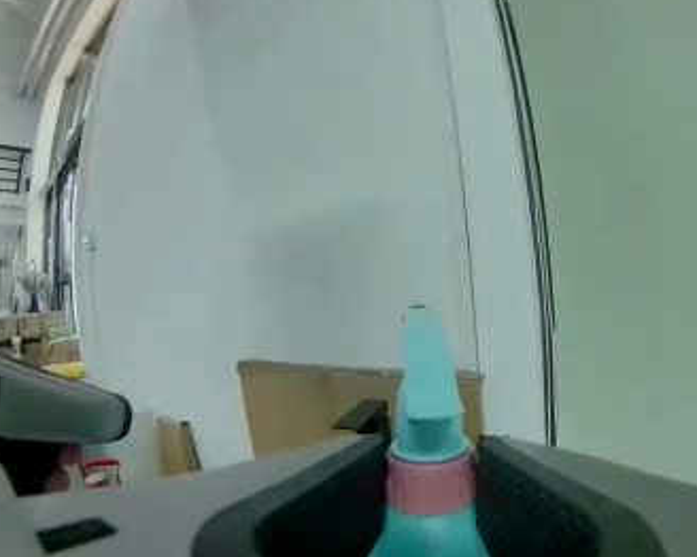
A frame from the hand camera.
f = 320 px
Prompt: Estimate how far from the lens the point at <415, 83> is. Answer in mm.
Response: roughly 552 millimeters

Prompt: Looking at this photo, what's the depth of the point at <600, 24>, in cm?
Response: roughly 44.5 centimeters

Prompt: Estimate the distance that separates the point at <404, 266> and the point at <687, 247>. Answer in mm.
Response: roughly 545 millimeters

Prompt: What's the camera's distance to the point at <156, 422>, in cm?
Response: roughly 107.1 centimeters

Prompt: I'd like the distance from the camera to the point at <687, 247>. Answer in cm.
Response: roughly 37.7 centimeters

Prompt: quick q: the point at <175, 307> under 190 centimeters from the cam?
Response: yes

